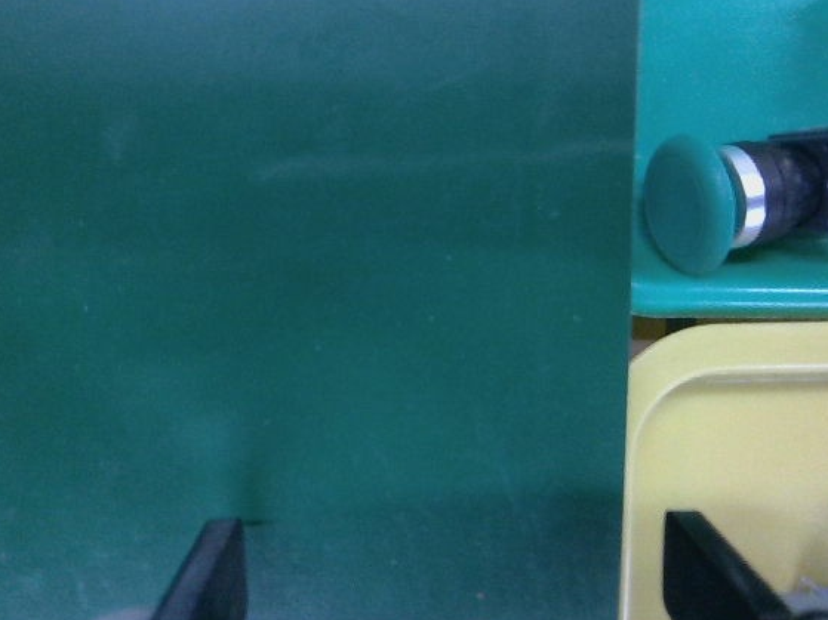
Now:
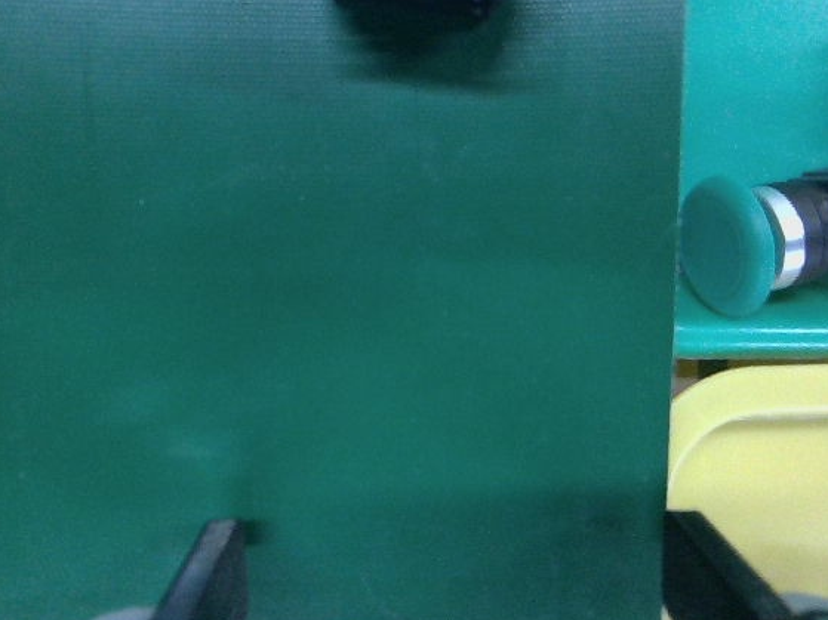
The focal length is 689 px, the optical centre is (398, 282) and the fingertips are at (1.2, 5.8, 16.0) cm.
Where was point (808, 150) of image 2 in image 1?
[773, 111]
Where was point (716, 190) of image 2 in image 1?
[680, 148]
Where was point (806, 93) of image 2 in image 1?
[772, 56]
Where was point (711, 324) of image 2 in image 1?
[673, 283]
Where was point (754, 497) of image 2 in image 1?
[719, 460]
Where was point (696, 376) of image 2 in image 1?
[660, 335]
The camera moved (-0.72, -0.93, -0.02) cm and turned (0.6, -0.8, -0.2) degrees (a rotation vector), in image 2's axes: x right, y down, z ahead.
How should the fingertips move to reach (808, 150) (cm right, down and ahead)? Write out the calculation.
Match in image 1: (773, 111)
Lens distortion: small
Without the rotation = (773, 111) rotated by (-0.6, 0.8, 0.2) degrees = (785, 119)
Parallax in y = 119 - 150 = -31 px
Pixels from centre = 119 - 282 = -163 px
Depth = (focal length * move down - pixels from centre * move ahead) / parallax = (689 * (-0.93) - (-163) * (-0.02)) / (-31) = (-640.77 - 3.26) / (-31) = -644.03 / (-31) = 20.8 cm
Right of the camera = (x - centre x) * depth / focal length = (808 - 398) * 20.8 / 689 = 12.4 cm
Down from the camera = (y - centre y) * depth / focal length = (150 - 282) * 20.8 / 689 = -4.0 cm
Offset = (right, down, depth) - fingertips = (12.4, -4.0, 20.8) - (1.2, 5.8, 16.0) = (11.2, -9.8, 4.8) cm
Between the fingers? no
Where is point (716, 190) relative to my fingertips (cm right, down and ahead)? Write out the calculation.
Match in image 1: (680, 148)
Lens distortion: small
Without the rotation = (680, 148) rotated by (-0.6, 0.8, 0.2) degrees = (691, 156)
Parallax in y = 156 - 190 = -34 px
Pixels from centre = 156 - 282 = -126 px
Depth = (focal length * move down - pixels from centre * move ahead) / parallax = (689 * (-0.93) - (-126) * (-0.02)) / (-34) = (-640.77 - 2.52) / (-34) = -643.29 / (-34) = 18.9 cm
Right of the camera = (x - centre x) * depth / focal length = (716 - 398) * 18.9 / 689 = 8.7 cm
Down from the camera = (y - centre y) * depth / focal length = (190 - 282) * 18.9 / 689 = -2.5 cm
Offset = (right, down, depth) - fingertips = (8.7, -2.5, 18.9) - (1.2, 5.8, 16.0) = (7.5, -8.3, 2.9) cm
Between the fingers? no
